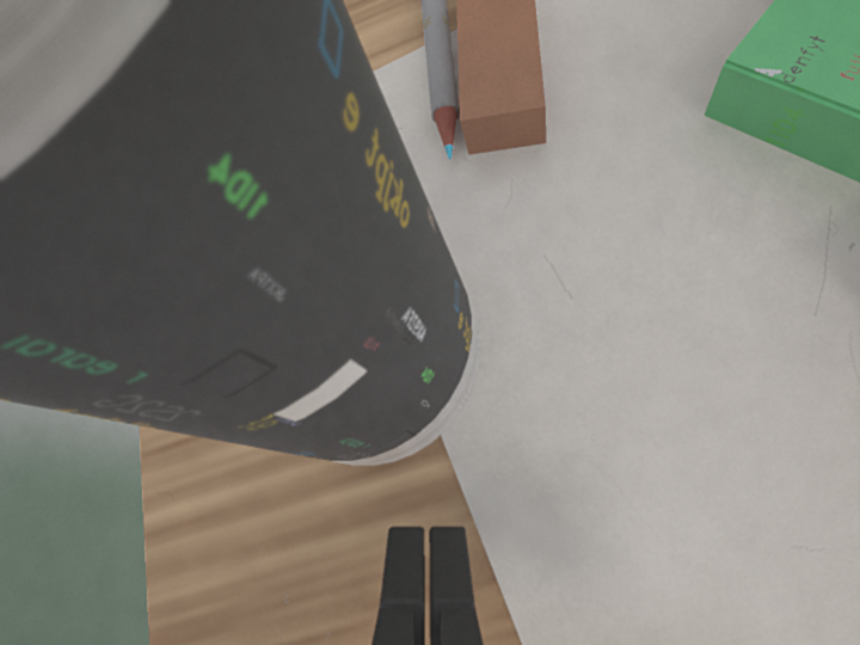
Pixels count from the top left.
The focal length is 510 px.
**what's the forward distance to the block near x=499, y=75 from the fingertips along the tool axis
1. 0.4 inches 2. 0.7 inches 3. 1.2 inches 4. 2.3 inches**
4

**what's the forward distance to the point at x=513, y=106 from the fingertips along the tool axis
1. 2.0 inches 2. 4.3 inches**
1

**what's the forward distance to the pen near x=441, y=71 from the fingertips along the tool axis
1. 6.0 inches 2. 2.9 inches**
2

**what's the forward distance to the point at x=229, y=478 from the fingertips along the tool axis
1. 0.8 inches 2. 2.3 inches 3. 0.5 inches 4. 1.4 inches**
4

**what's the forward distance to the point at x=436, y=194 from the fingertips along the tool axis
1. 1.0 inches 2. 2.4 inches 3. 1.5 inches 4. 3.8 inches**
2

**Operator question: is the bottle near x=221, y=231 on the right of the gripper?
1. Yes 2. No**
2

